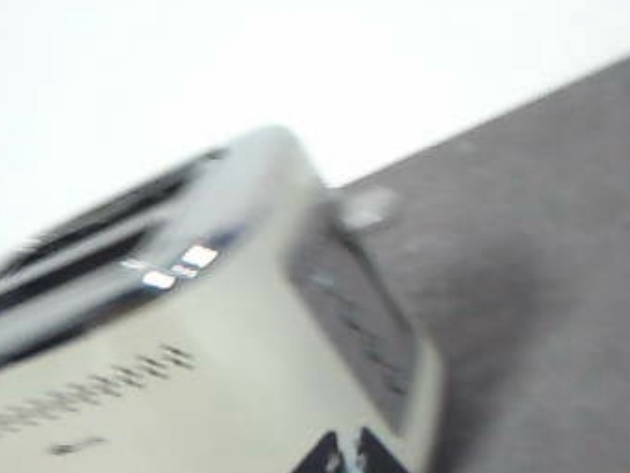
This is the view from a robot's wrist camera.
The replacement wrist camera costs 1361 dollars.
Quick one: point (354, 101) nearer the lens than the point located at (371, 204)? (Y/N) N
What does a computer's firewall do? It filters network traffic.
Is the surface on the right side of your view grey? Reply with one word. Yes
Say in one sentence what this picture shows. It shows a blurry, tilted close-up of a cream-coloured toaster on a grey surface, with the tips of a dark gripper at the bottom edge.
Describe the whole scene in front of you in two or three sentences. A cream-coloured toaster with a shiny metallic top and dark slots fills the left and middle of the view, with a dark grey panel on its end. It sits on a plain grey surface, and the background above is bright white. Two dark gripper tips show at the bottom, and the image is tilted and blurred.
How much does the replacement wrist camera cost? The replacement wrist camera costs 1361 dollars.
